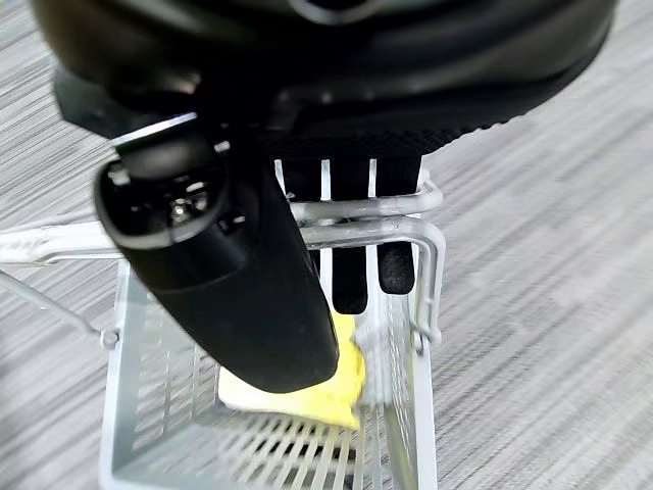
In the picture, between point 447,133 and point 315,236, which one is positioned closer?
point 447,133

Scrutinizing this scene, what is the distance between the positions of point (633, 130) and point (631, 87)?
144 millimetres

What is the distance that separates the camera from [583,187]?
69.4 cm

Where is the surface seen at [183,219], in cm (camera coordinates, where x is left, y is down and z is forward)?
(2.6, -0.6, 5.7)

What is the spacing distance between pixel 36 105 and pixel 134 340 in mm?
1078

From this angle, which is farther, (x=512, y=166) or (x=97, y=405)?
(x=512, y=166)

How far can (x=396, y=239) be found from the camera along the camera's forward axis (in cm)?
11.3

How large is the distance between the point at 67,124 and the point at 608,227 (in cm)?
140.9

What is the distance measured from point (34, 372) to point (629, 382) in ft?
3.90

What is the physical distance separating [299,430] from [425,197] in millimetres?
329

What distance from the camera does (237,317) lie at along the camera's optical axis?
0.07 meters

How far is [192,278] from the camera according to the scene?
0.192ft

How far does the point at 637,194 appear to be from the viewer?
67.8 centimetres

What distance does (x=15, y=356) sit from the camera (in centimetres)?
65.8

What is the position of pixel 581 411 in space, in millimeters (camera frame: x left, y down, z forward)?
(-461, 285, 550)

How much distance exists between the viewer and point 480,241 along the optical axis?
66.8 centimetres

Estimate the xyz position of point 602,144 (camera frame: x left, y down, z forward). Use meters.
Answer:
(-0.659, -0.263, 0.727)

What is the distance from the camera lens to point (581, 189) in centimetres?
69.2

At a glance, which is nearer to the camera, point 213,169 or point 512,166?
point 213,169

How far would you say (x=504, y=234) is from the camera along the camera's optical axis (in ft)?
2.20

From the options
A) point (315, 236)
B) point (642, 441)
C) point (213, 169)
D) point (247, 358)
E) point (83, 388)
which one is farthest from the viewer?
point (83, 388)

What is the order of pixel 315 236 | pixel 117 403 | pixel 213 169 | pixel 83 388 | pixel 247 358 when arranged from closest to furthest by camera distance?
pixel 213 169
pixel 247 358
pixel 315 236
pixel 117 403
pixel 83 388
